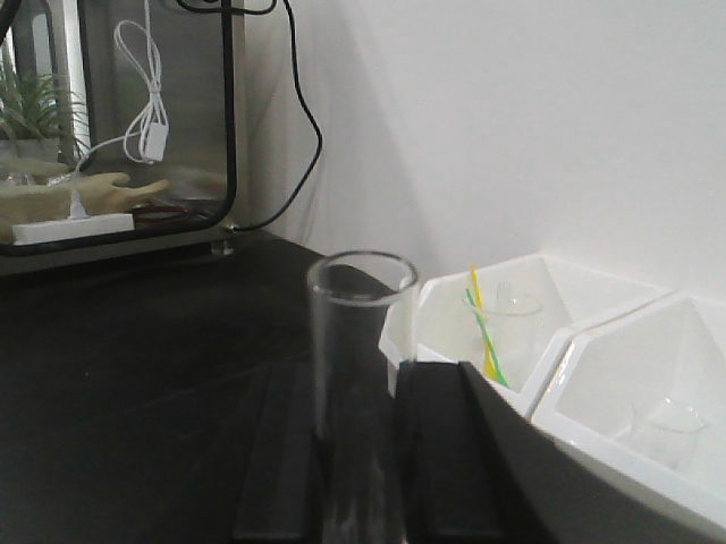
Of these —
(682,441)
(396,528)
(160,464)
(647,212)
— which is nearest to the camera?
(396,528)

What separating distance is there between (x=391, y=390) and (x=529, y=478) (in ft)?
0.119

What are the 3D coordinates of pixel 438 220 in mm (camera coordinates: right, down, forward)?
(108, -49, 796)

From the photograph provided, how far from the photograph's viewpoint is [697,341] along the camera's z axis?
537 mm

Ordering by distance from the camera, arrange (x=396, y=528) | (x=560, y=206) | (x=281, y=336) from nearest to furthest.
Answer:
(x=396, y=528), (x=560, y=206), (x=281, y=336)

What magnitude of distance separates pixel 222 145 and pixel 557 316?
60.3 centimetres

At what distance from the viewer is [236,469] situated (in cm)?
8.2

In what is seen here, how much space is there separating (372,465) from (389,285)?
31 millimetres

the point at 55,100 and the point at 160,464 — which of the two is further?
the point at 55,100

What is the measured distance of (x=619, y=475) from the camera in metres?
0.377

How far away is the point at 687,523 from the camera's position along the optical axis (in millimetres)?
336

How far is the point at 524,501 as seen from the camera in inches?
2.72

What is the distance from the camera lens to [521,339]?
1.861 feet

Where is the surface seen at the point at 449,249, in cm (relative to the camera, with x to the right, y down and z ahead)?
(12.3, -0.7, 78.8)

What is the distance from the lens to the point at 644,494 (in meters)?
0.367

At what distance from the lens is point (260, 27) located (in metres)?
1.080

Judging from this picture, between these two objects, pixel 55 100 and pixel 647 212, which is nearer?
pixel 647 212

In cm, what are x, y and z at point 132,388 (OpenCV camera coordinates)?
(-23.7, 13.8, 58.5)

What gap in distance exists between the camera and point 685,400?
0.533 m

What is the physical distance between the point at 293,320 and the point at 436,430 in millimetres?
704

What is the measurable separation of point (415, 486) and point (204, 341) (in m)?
0.655

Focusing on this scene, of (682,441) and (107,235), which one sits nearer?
(682,441)
